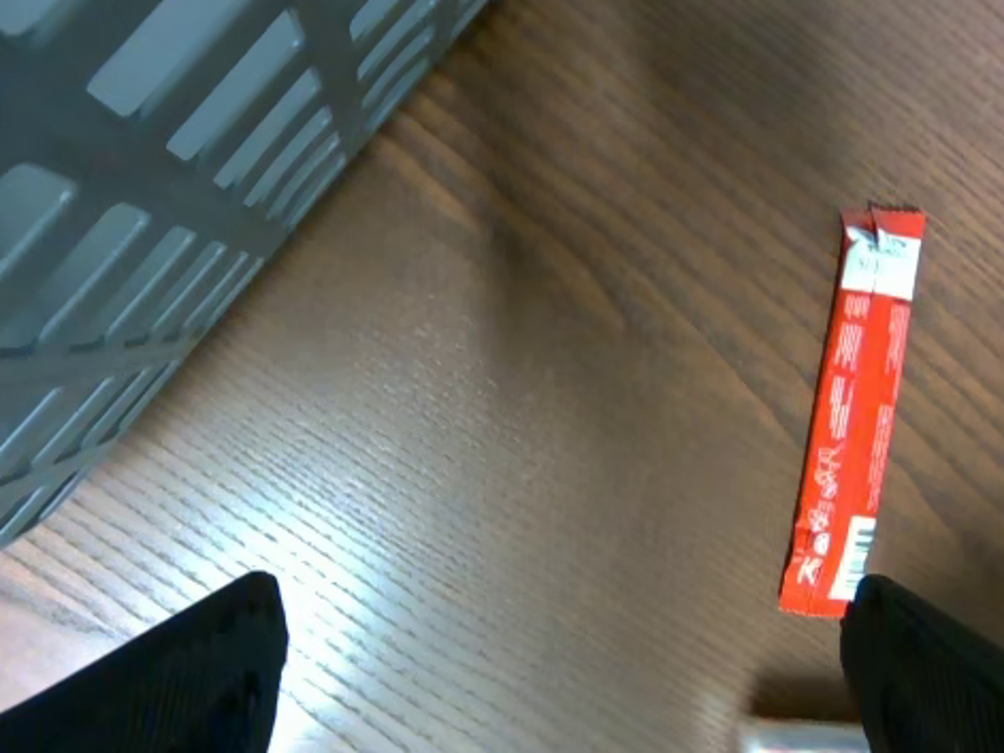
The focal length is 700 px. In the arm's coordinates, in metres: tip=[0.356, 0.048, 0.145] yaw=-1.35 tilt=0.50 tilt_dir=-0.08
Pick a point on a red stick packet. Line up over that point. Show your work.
Red stick packet: at (883, 231)
Spot straight below the gripper: (485, 470)
Offset right in the picture ≈ 0.149 m
Offset up in the picture ≈ 0.092 m
Picture right, in the arm's axes = (cos(yaw), sin(yaw)) = (cos(-1.35), sin(-1.35)) = (0.219, -0.976)
Picture up, in the arm's axes = (-sin(yaw), cos(yaw)) = (0.976, 0.219)
Move = offset right × picture right + offset up × picture up = 0.149 × (0.219, -0.976) + 0.092 × (0.976, 0.219) = (0.122, -0.125) m
Target = tip + move = (0.356, 0.048) + (0.122, -0.125) = (0.478, -0.077) m
Distance to move = √(0.122² + (-0.125)²) = 0.175 m
Lined up before the move (within 0.02 m)? 0.175 ≥ 0.02, so no
